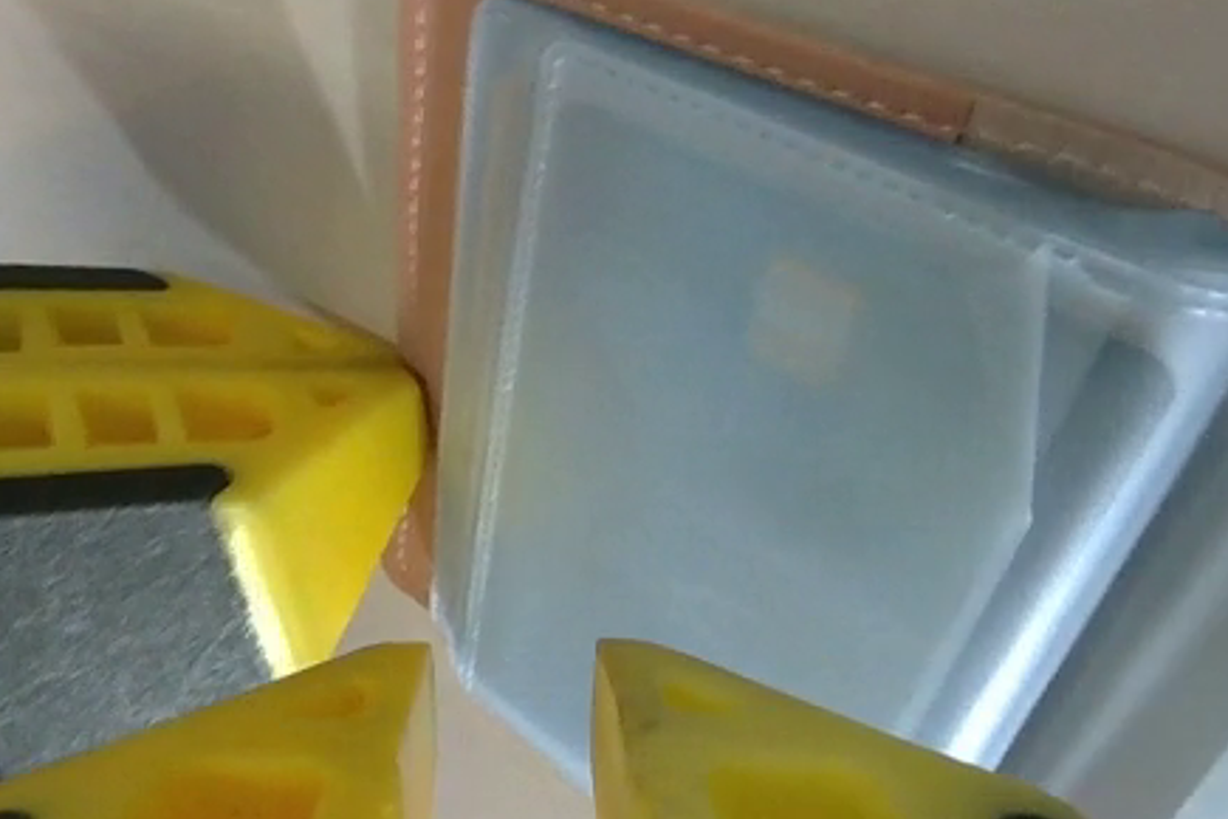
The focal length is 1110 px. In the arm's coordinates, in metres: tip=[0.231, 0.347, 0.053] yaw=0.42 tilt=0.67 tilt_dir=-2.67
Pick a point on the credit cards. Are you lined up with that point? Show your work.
Credit cards: at (803, 343)
Going straight down, the gripper lands at: (695, 518)
Gap right in the picture ≈ 0.008 m
Gap up in the picture ≈ 0.024 m
Picture right, in the arm's axes = (cos(yaw), sin(yaw)) = (cos(0.42), sin(0.42)) = (0.913, 0.408)
Picture up, in the arm's axes = (-sin(yaw), cos(yaw)) = (-0.408, 0.913)
Move = gap right × picture right + gap up × picture up = 0.008 × (0.913, 0.408) + 0.024 × (-0.408, 0.913) = (-0.002, 0.025) m
Goal = tip + move = (0.231, 0.347) + (-0.002, 0.025) = (0.229, 0.372) m
Distance to move = √((-0.002)² + 0.025²) = 0.025 m
Lined up (within 0.02 m)? 0.025 ≥ 0.02, so no
